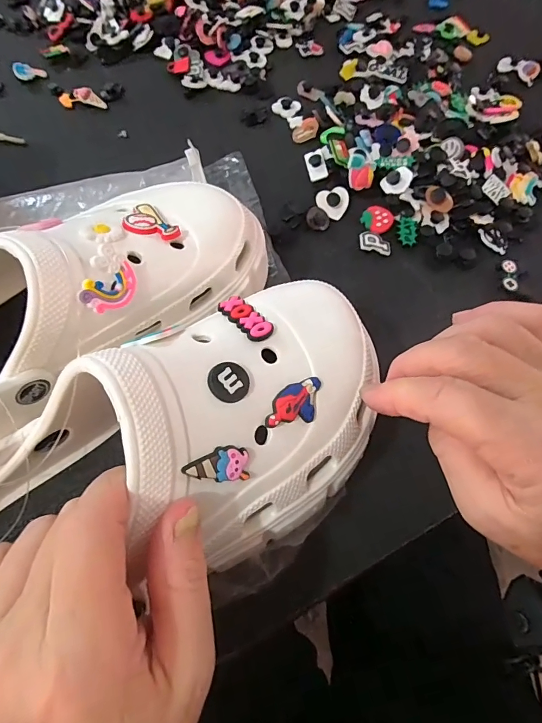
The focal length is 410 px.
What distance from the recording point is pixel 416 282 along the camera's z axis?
0.319 metres

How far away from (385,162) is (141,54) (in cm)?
30.0

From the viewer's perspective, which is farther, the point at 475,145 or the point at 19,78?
the point at 19,78

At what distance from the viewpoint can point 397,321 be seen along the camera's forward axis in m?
0.305

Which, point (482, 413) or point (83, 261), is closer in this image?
point (482, 413)

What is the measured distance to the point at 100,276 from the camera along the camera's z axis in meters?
0.192

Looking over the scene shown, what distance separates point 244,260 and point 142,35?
14.62 inches

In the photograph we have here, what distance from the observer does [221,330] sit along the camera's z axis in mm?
193

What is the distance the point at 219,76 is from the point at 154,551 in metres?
0.459

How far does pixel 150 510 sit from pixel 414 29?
0.579 m

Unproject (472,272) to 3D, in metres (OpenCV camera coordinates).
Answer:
(0.159, -0.070, 0.321)

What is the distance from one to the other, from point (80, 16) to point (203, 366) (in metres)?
0.511

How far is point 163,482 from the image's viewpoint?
152mm

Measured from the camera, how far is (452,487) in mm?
170

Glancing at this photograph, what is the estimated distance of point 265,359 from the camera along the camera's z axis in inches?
7.52

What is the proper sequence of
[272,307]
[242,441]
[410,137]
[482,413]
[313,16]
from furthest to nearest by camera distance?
1. [313,16]
2. [410,137]
3. [272,307]
4. [242,441]
5. [482,413]

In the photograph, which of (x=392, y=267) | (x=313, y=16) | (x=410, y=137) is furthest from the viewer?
(x=313, y=16)

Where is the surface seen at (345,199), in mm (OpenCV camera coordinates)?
(63, -138, 347)

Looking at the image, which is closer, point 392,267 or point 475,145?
point 392,267

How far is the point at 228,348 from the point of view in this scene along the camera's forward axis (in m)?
0.186

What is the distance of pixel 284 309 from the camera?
20.5 centimetres

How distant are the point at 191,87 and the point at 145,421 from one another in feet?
1.330

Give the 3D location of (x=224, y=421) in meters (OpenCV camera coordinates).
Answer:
(-0.020, 0.025, 0.172)
